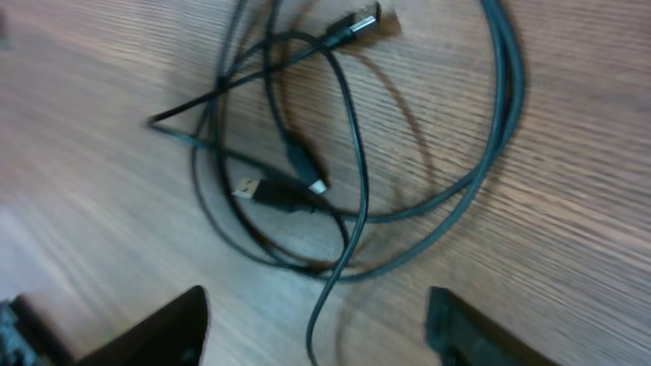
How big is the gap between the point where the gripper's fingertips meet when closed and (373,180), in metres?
0.09

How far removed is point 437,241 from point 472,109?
0.204 ft

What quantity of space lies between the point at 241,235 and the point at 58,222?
0.891ft

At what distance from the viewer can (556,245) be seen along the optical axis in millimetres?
133

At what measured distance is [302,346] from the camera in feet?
0.68

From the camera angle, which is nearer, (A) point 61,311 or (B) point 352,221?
(B) point 352,221

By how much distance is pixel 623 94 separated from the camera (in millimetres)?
117

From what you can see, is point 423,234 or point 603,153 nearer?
point 603,153

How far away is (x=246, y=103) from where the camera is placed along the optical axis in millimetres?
203

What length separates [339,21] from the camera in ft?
0.54

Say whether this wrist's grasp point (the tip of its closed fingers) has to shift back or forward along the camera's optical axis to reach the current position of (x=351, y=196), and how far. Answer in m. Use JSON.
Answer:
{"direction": "forward", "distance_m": 0.081}

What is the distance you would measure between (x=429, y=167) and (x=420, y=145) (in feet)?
0.04

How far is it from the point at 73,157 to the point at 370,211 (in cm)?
30.8

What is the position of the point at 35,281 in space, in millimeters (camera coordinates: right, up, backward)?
(-364, -126, -414)

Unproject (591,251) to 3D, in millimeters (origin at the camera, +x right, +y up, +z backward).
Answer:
(105, -27, -127)

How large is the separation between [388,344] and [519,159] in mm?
115

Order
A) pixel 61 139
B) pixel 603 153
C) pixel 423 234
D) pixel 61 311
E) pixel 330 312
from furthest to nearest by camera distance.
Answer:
1. pixel 61 311
2. pixel 61 139
3. pixel 330 312
4. pixel 423 234
5. pixel 603 153

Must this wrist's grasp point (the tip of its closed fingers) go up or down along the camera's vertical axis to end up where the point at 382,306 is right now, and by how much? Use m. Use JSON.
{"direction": "down", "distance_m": 0.031}

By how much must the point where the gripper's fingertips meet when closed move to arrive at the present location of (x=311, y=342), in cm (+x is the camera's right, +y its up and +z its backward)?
(-0.6, -6.4, -10.8)

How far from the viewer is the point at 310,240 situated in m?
0.19

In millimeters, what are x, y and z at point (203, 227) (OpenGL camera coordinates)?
(-85, -33, -238)

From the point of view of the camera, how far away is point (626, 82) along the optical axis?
0.382ft

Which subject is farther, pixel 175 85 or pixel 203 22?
pixel 175 85

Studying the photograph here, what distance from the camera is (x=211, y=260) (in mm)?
239

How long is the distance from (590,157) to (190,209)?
233 mm

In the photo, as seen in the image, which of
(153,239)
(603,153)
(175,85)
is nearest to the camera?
(603,153)

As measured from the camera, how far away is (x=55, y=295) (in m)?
0.39
